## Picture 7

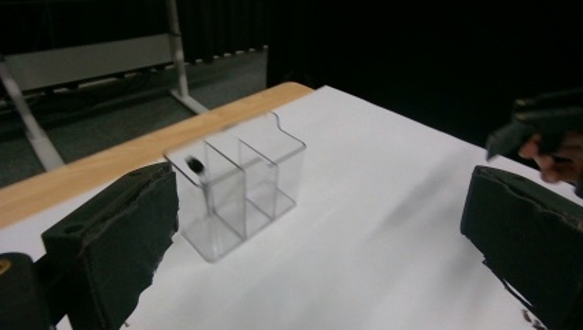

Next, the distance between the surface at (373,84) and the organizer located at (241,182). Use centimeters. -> Approx. 101 centimeters.
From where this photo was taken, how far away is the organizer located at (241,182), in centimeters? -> Approx. 26 centimeters.
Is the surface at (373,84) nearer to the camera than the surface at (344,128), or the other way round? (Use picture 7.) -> The surface at (344,128).
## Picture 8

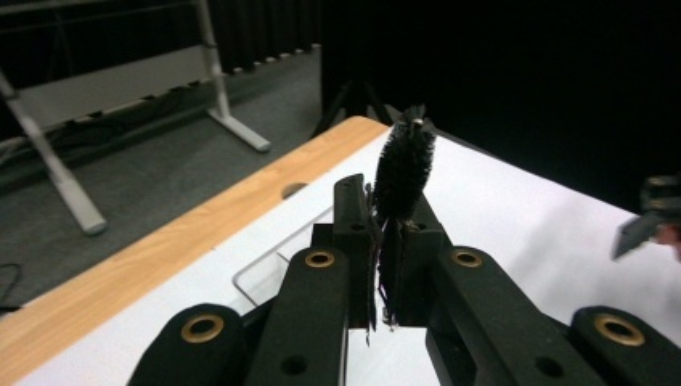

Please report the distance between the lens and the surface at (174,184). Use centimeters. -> Approx. 147 centimeters.
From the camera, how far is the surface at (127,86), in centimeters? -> Approx. 144 centimeters.
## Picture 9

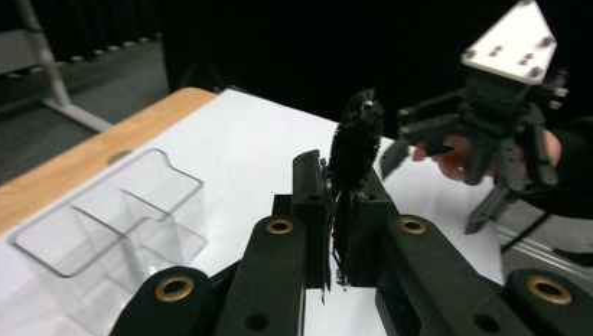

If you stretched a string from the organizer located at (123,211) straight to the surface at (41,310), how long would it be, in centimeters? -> Approx. 11 centimeters.
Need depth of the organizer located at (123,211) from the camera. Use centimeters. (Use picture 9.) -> Approx. 28 centimeters.
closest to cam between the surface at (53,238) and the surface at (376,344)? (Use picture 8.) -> The surface at (376,344).
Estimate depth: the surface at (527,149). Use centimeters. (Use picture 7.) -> Approx. 29 centimeters.
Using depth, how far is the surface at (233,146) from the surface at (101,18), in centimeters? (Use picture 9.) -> Approx. 216 centimeters.
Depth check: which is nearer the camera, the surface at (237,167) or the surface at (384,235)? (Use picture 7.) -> The surface at (237,167).
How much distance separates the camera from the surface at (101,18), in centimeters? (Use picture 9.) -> Approx. 204 centimeters.
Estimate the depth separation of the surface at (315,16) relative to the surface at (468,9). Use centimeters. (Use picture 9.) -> Approx. 24 centimeters.
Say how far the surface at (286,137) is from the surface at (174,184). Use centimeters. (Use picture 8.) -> Approx. 57 centimeters.
